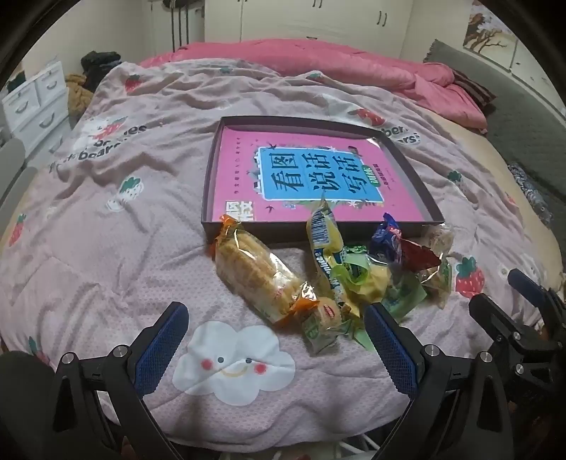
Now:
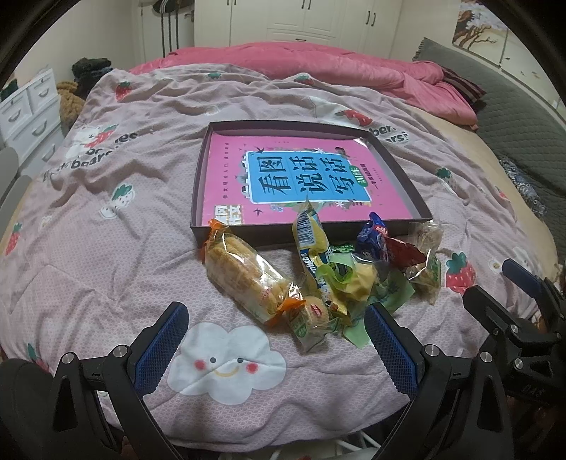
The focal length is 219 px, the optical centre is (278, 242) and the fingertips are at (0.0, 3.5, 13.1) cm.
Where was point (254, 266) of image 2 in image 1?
[266, 265]
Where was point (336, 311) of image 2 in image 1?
[349, 312]
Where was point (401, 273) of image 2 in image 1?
[414, 276]
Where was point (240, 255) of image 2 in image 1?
[253, 252]
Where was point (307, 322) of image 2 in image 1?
[320, 324]
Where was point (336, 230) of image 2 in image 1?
[348, 230]
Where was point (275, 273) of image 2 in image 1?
[288, 272]
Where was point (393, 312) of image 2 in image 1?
[403, 315]
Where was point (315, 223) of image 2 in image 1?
[330, 222]
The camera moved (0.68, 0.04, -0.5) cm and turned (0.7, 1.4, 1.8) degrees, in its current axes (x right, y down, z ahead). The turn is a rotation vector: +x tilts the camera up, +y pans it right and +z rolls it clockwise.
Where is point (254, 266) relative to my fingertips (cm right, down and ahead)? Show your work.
Match in image 1: (266, 265)
Lens distortion: small
Corrected for the turn = (266, 265) rotated by (-0.7, -1.4, -1.8) degrees = (261, 268)
Shift in x = 261 - 254 = 7 px, too small to triangulate
Estimated depth: about 17.2 cm
Right of the camera = (x - centre x) * depth / focal length = (254 - 278) * 17.2 / 219 = -1.9 cm
Down from the camera = (y - centre y) * depth / focal length = (266 - 242) * 17.2 / 219 = 1.9 cm
Offset = (right, down, depth) - fingertips = (-1.9, 1.9, 17.2) - (0.0, 3.5, 13.1) = (-1.9, -1.6, 4.1) cm
Between the fingers? no
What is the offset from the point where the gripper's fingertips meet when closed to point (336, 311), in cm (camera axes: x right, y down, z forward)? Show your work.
Match in image 1: (349, 312)
Lens distortion: too large to triangulate
Estimated depth: about 16.9 cm
Right of the camera: about 4.8 cm
Down from the camera: about 5.6 cm
Offset = (right, down, depth) - fingertips = (4.8, 5.6, 16.9) - (0.0, 3.5, 13.1) = (4.8, 2.1, 3.8) cm
Between the fingers? no
